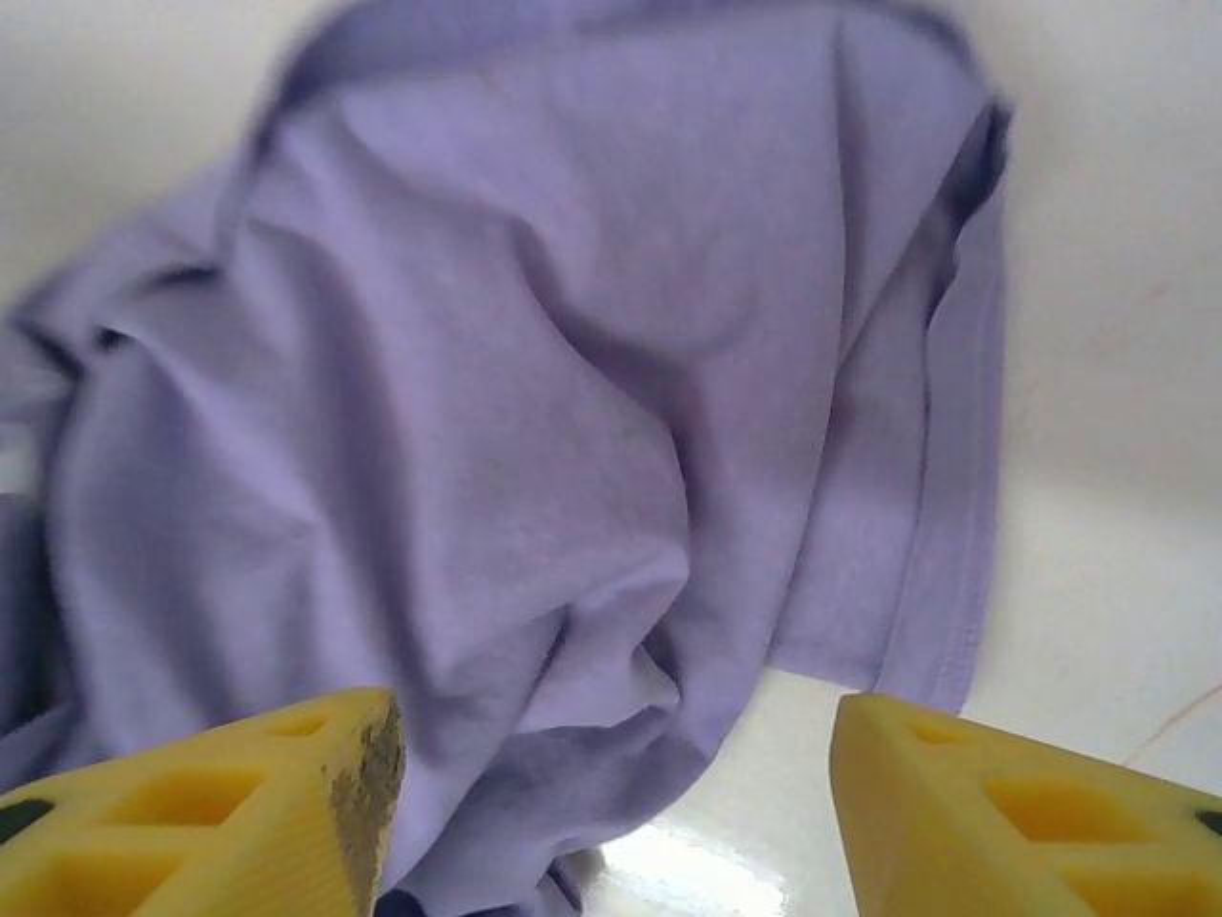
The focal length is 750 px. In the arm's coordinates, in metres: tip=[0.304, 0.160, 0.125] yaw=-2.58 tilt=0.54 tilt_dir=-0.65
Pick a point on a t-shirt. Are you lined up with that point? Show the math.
T-shirt: pixel (571, 383)
Going straight down, the gripper lands at: (694, 608)
Offset right in the picture ~ -0.025 m
Offset up in the picture ~ 0.054 m
Picture right, in the arm's axes = (cos(yaw), sin(yaw)) = (cos(-2.58), sin(-2.58)) = (-0.846, -0.533)
Picture up, in the arm's axes = (-sin(yaw), cos(yaw)) = (0.533, -0.846)
Move = offset right * picture right + offset up * picture up = -0.025 * (-0.846, -0.533) + 0.054 * (0.533, -0.846) = (0.050, -0.032) m
Target = tip + move = (0.304, 0.160) + (0.050, -0.032) = (0.354, 0.128) m
Length of the move = sqrt(0.050**2 + (-0.032)**2) = 0.059 m
Lined up (within 0.02 m)? 0.059 >= 0.02, so no
